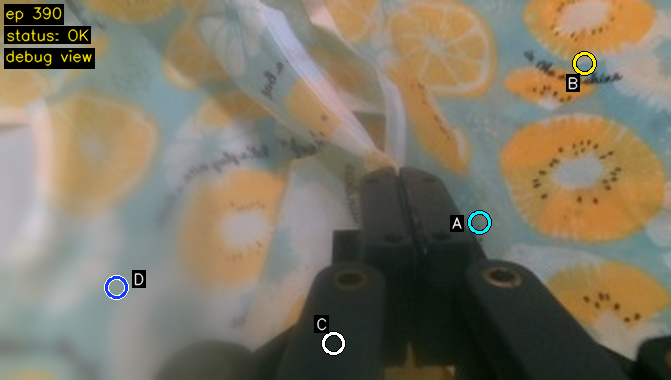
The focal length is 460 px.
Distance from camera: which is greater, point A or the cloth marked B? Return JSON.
{"value": "cloth marked B"}
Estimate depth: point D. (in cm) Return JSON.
{"value_cm": 14.1}
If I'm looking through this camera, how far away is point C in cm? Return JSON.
{"value_cm": 5.9}
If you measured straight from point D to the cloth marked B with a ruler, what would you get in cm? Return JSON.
{"value_cm": 16.6}
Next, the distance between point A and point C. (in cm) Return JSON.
{"value_cm": 7.7}
